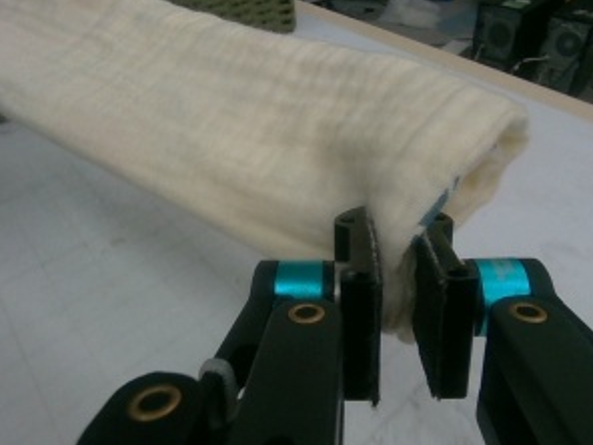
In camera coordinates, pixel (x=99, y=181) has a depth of 32 centimetres.
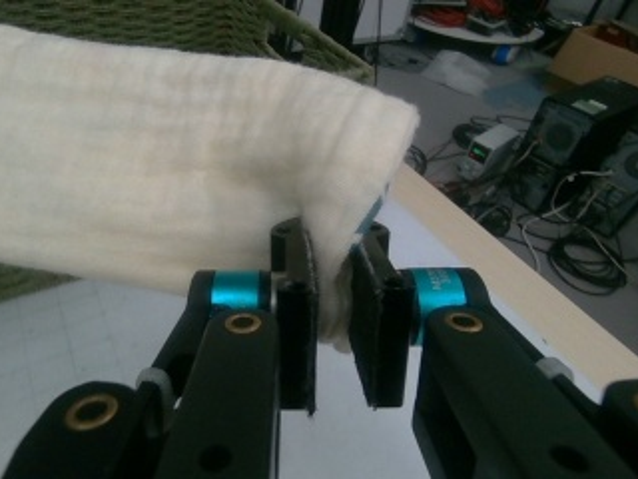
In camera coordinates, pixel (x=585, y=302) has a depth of 129 centimetres.
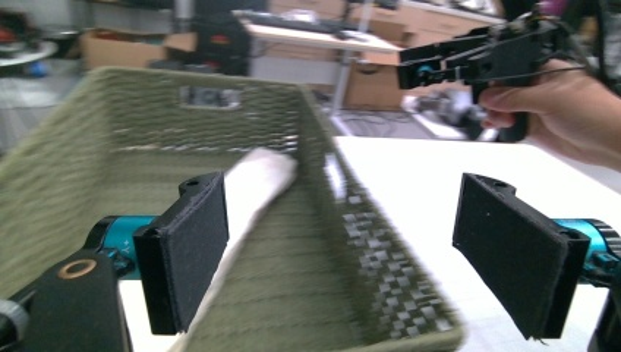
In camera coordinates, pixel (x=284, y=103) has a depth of 46 centimetres.
